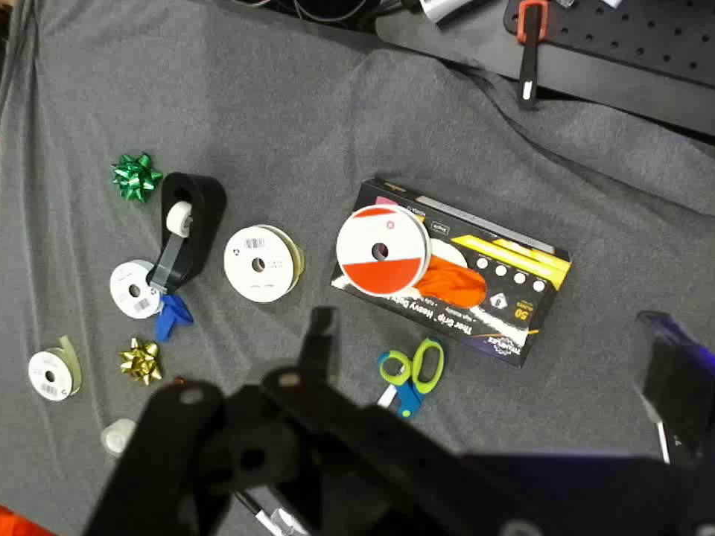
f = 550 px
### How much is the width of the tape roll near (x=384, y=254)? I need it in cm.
10.6

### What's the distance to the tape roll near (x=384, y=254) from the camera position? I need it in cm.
60.5

